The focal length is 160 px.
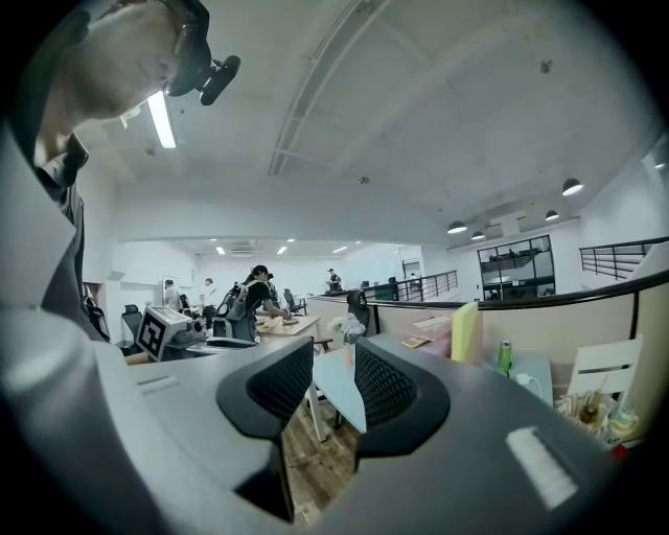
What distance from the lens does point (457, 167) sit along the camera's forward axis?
9.492 feet

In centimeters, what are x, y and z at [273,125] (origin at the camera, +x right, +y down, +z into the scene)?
(-90.7, -194.7, 175.5)

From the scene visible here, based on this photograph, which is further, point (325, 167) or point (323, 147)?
point (325, 167)

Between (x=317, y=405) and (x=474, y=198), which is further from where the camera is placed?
(x=474, y=198)

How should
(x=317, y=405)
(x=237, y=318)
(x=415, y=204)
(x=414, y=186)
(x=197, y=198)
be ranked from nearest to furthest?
(x=317, y=405) → (x=237, y=318) → (x=197, y=198) → (x=414, y=186) → (x=415, y=204)

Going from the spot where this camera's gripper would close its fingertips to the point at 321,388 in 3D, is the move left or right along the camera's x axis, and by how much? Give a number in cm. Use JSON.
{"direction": "left", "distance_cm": 6.6}

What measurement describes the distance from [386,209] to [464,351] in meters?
4.19

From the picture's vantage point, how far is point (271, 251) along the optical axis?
5511mm

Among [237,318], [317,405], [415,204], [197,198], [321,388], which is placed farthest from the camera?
[415,204]

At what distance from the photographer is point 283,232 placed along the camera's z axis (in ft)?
9.36

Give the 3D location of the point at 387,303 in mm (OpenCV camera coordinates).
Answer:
(475, 397, 1400)

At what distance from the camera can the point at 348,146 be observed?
98.59 inches

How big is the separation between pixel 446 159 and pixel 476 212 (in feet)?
10.81

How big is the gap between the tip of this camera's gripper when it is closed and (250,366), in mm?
57

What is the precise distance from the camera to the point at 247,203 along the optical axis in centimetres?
255.3

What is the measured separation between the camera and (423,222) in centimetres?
502.1

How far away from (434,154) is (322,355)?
4036mm

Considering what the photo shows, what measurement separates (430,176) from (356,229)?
2340 millimetres

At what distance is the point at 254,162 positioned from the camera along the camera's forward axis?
240.8 centimetres

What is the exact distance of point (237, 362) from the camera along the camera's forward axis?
0.202 ft

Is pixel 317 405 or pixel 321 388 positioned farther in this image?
pixel 317 405

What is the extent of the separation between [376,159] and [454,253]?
617.5cm

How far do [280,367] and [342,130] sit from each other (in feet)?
9.96

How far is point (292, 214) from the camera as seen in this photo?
2.95 metres

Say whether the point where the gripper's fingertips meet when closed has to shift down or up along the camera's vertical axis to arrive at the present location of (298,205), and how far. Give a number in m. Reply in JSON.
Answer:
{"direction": "up", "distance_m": 1.180}

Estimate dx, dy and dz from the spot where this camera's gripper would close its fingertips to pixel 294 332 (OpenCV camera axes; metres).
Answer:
(-0.457, 0.739, 1.504)

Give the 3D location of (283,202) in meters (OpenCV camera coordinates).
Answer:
(-1.030, -1.156, 2.888)
